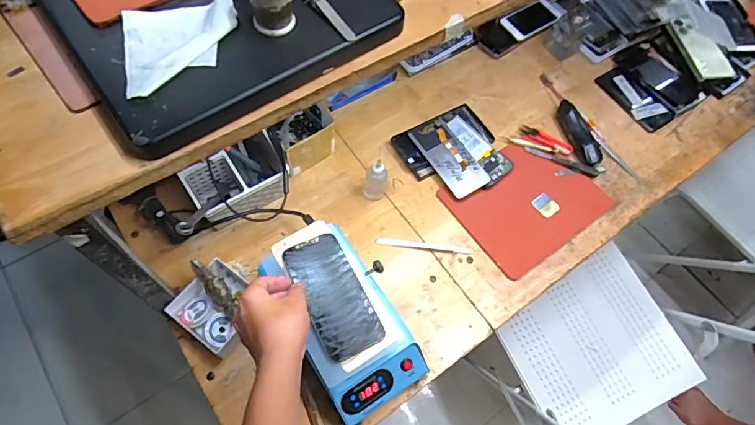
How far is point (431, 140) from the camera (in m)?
0.831
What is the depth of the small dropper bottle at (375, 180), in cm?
76.6
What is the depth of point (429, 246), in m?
0.780
